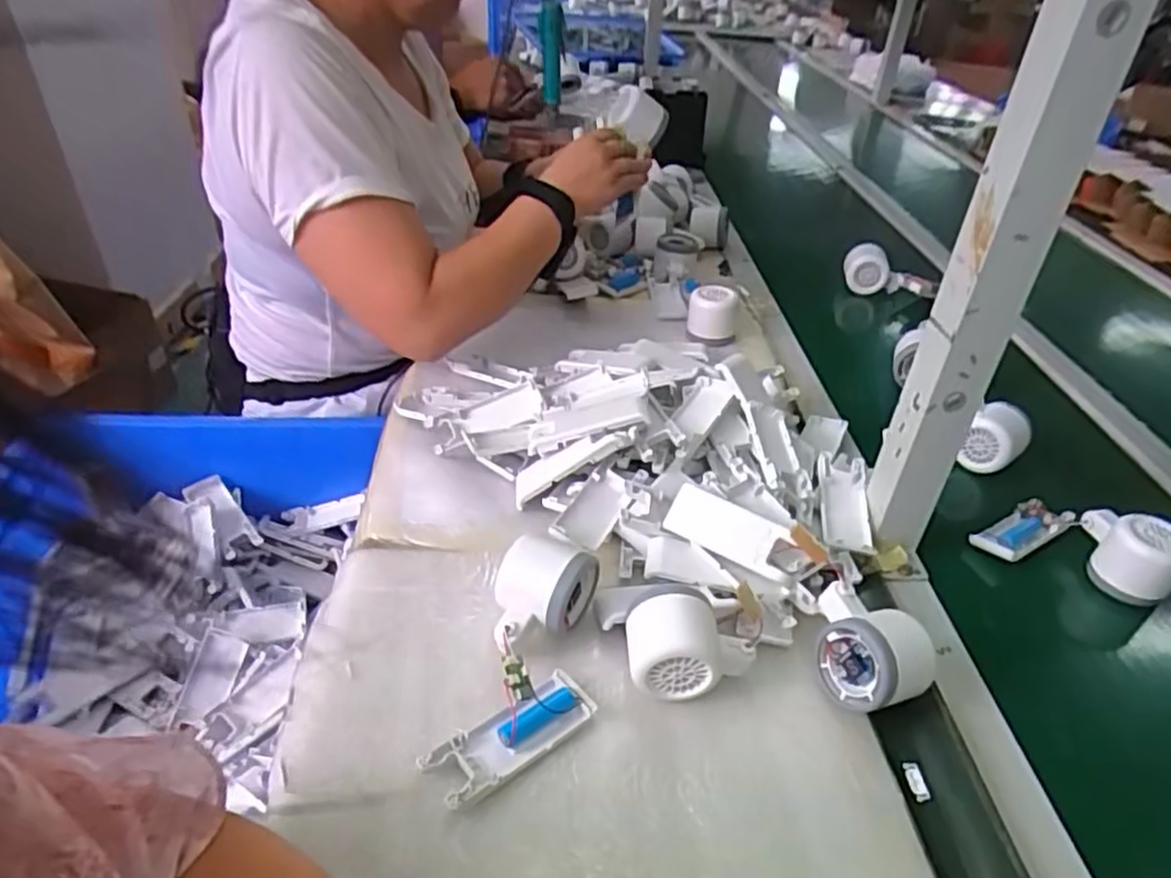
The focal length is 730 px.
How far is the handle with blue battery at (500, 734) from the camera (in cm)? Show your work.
Edges: (445, 799), (595, 702)
True span ≈ 10.6 cm
Span in pixels = √((595 - 445)² + (799 - 702)²) = 179 px
Distance from the camera = focal length × true span / span in pixels = 730 × 10.6 / 179 = 43.2 cm
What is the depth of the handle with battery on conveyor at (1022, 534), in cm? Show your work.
Edges: (968, 539), (1076, 516)
True span ≈ 9.7 cm
Span in pixels = √((1076 - 968)² + (539 - 516)²) = 110 px
Distance from the camera = focal length × true span / span in pixels = 730 × 9.7 / 110 = 64.4 cm
